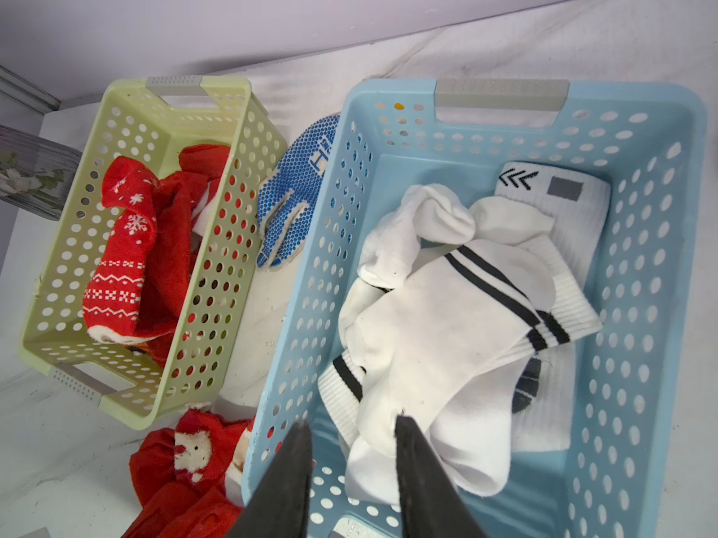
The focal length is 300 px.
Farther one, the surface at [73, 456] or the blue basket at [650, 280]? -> The surface at [73, 456] lies farther out.
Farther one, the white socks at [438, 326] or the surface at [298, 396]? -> The surface at [298, 396] lies farther out.
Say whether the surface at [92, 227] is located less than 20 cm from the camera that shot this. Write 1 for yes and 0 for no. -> 0
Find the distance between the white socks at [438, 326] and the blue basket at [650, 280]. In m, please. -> Roughly 0.117 m.
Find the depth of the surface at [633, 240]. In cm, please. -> Roughly 19.5 cm from the viewpoint.
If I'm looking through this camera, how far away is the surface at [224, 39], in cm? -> About 37.9 cm from the camera.
